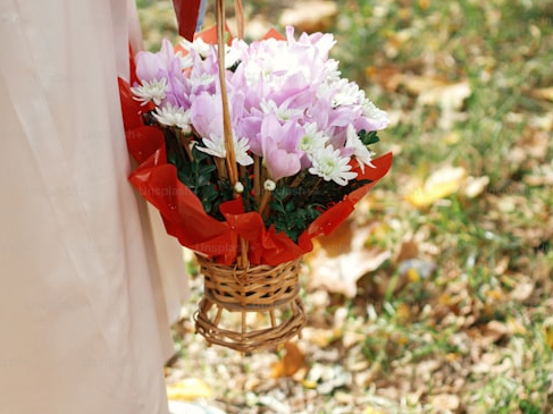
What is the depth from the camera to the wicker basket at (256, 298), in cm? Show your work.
Edge pixels: (194, 317), (305, 318)
True size across the line of sight ~ 19.7 cm
Apparent size = sqrt((305 - 194)**2 + (318 - 317)**2) = 111 px
Focal length ~ 920 px
Depth = focal length * true size / apparent size = 920 * 19.7 / 111 = 163.3 cm
